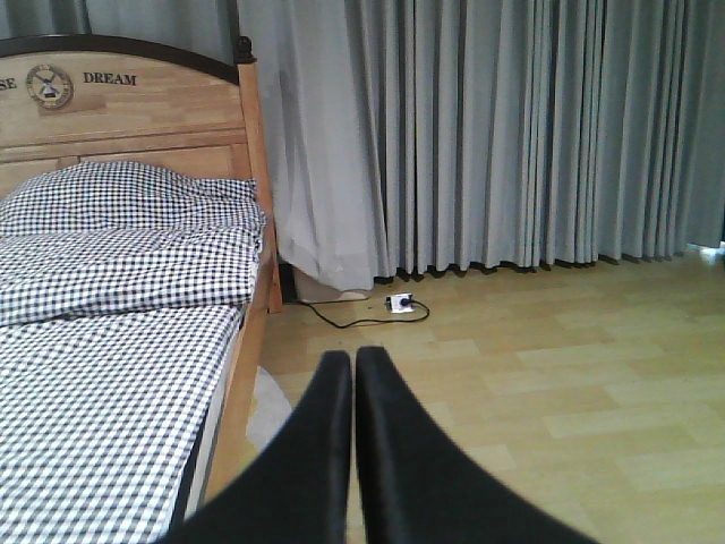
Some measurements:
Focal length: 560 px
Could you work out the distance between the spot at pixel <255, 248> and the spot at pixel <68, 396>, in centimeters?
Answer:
Roughly 75.4 centimeters in a straight line.
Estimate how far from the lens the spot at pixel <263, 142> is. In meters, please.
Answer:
Approximately 2.229 meters.
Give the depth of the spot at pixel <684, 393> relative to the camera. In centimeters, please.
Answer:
174.6 centimeters or so.
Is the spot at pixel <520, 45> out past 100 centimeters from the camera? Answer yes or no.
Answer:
yes
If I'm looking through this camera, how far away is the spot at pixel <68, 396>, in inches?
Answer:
The camera is 40.5 inches from the spot at pixel <68, 396>.
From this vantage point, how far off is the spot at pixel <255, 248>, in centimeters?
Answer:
The spot at pixel <255, 248> sits about 169.7 centimeters away.
